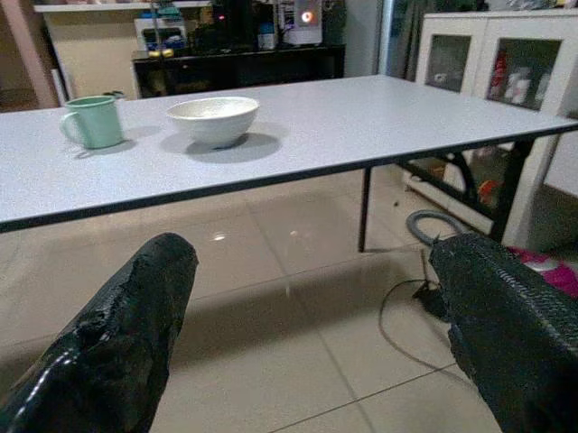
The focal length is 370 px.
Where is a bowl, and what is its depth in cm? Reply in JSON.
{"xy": [231, 122], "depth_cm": 55.3}
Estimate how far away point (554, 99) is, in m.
1.038
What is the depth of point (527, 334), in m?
0.064
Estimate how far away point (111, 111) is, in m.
0.627
